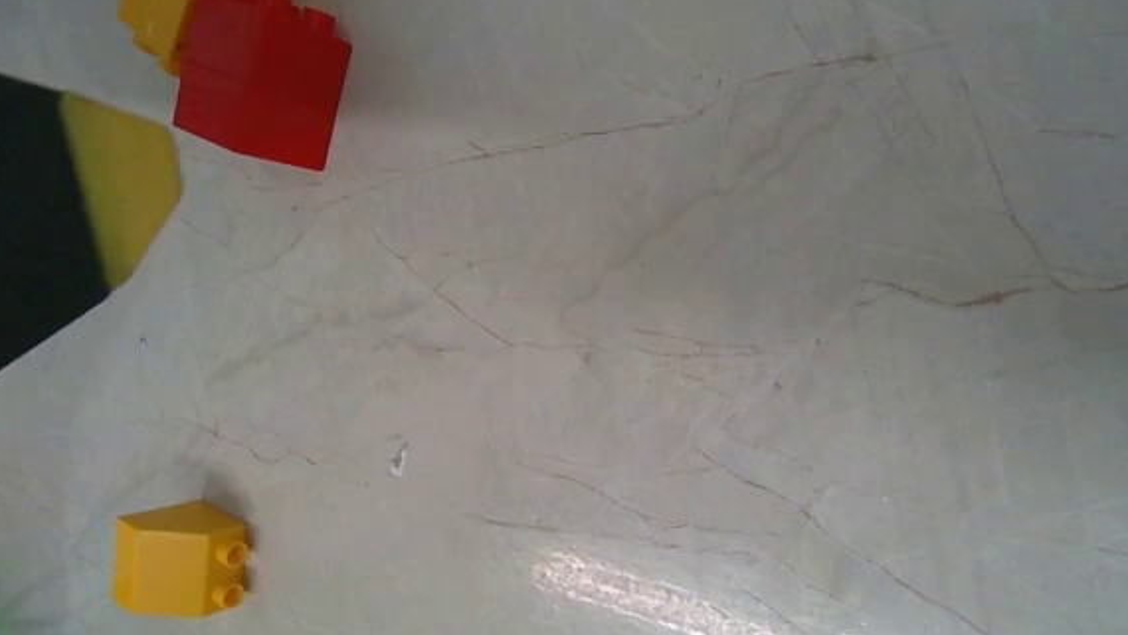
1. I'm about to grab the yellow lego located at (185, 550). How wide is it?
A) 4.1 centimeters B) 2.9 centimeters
A
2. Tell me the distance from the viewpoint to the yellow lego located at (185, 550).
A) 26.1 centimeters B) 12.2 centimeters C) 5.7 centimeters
A
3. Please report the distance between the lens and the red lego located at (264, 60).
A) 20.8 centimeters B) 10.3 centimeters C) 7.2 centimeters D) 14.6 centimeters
A
